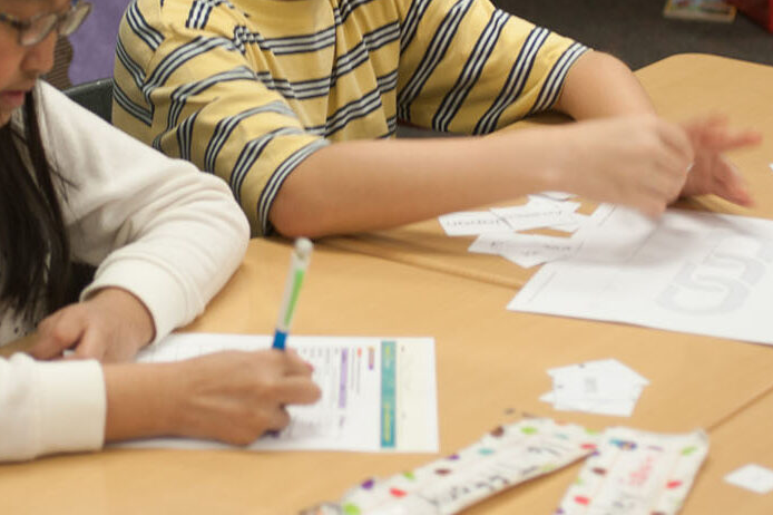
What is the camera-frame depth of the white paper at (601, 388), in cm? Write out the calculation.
Opposite edges: (547, 373), (648, 384)
Real size across the line of sight: about 6.3 cm
Size in the image = sqrt((648 - 547)^2 + (384 - 373)^2) = 102 px
Focal length: about 2410 px
Distance from the camera = focal length * real size / size in the image = 2410 * 6.3 / 102 = 148.9 cm
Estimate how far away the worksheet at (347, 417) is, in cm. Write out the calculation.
Opposite edges: (140, 360), (435, 364)
Real size across the line of sight: about 18.3 cm
Size in the image = sqrt((435 - 140)^2 + (364 - 360)^2) = 295 px
Distance from the camera = focal length * real size / size in the image = 2410 * 18.3 / 295 = 149.5 cm
